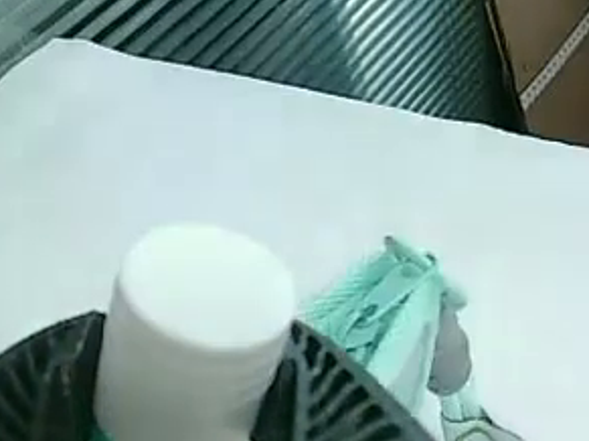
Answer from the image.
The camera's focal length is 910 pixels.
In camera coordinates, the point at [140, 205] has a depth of 53.5 cm.
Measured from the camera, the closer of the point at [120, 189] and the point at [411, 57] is the point at [120, 189].
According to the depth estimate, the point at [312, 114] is 56.0 cm from the camera.
